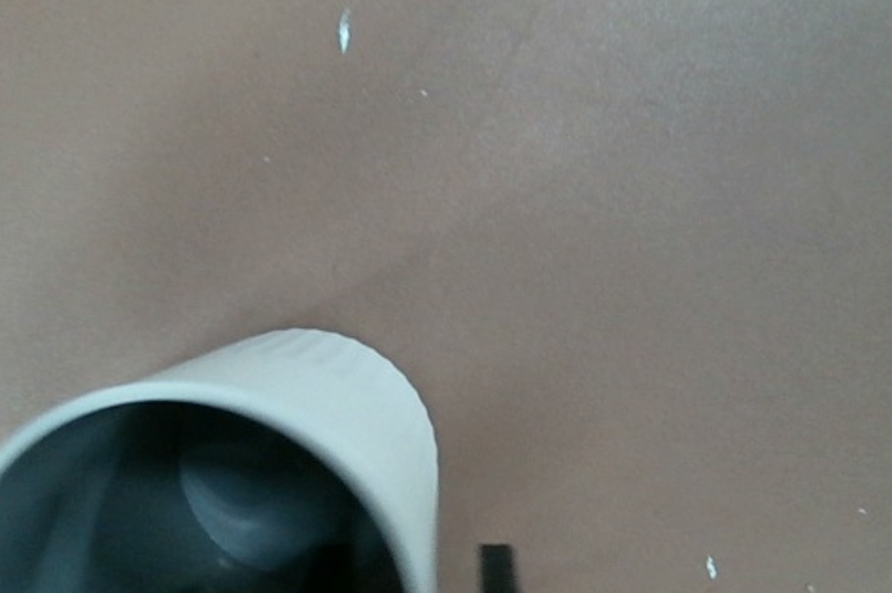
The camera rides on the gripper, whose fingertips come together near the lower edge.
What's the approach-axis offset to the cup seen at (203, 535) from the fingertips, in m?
0.040 meters
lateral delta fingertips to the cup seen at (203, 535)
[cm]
left by 6.1 centimeters
